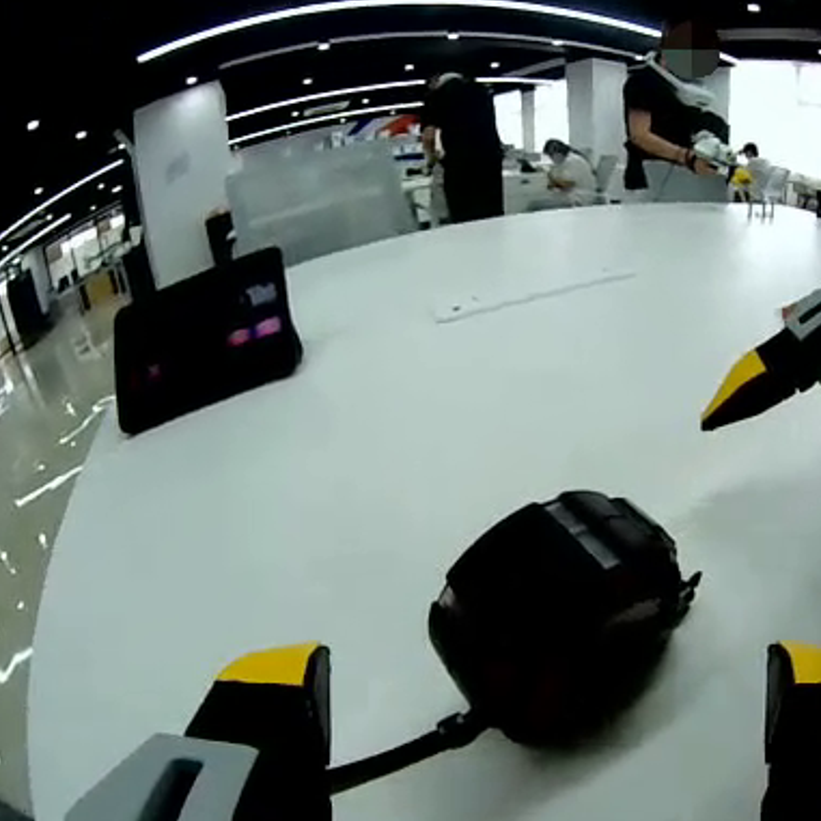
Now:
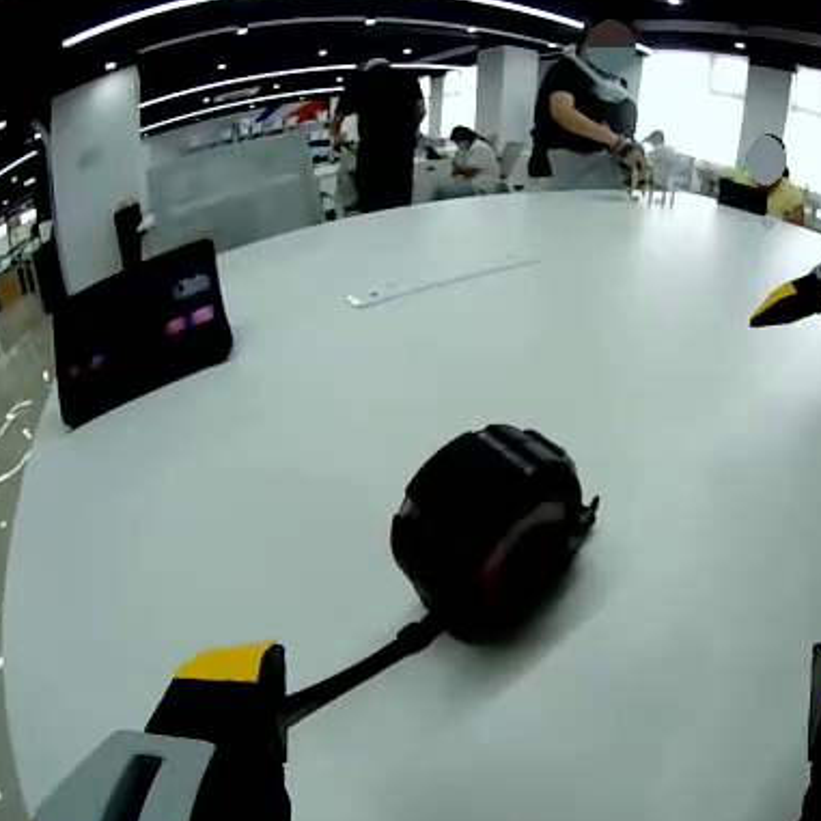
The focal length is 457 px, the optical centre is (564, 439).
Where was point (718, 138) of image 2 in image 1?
[810, 150]
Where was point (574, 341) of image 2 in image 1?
[675, 367]
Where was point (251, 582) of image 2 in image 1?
[284, 632]
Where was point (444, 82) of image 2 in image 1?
[535, 96]
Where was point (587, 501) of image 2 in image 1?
[686, 577]
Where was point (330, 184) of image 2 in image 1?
[423, 196]
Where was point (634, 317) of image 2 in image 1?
[740, 341]
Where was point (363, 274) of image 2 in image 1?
[447, 287]
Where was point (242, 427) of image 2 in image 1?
[299, 451]
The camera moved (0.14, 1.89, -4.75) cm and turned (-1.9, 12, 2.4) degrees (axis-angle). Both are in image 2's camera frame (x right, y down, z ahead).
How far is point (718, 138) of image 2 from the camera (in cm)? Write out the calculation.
Match in image 1: (810, 150)
Lens distortion: too large to triangulate
Depth by eye ≈ 476.4 cm
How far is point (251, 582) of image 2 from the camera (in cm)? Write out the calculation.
Match in image 1: (284, 632)
Lens distortion: too large to triangulate
Depth by eye ≈ 20.3 cm
